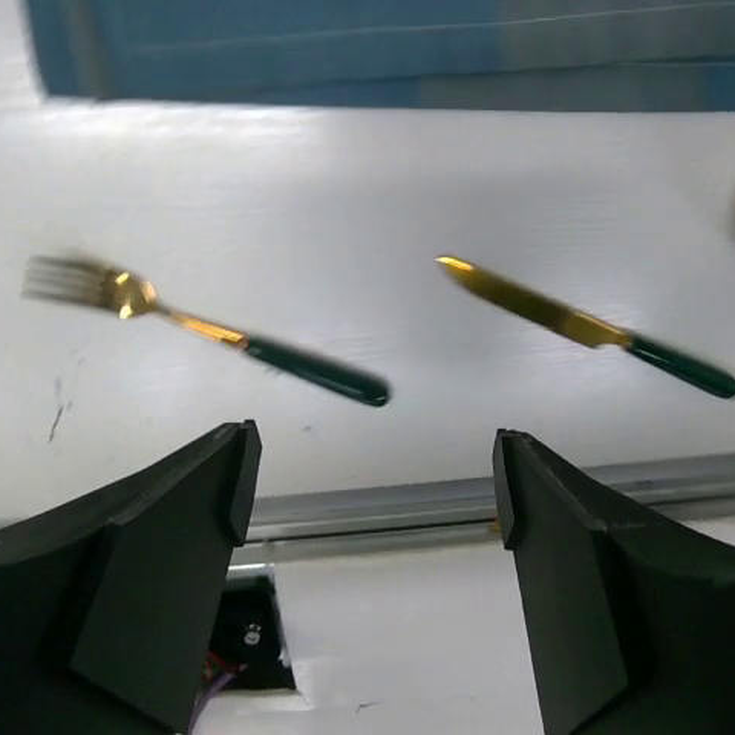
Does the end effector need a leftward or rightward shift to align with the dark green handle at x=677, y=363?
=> Right.
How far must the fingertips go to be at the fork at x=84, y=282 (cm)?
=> 22.6 cm.
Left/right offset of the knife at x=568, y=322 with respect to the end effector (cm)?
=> Right 10.0 cm.
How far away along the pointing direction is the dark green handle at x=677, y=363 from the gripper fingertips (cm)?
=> 14.3 cm.
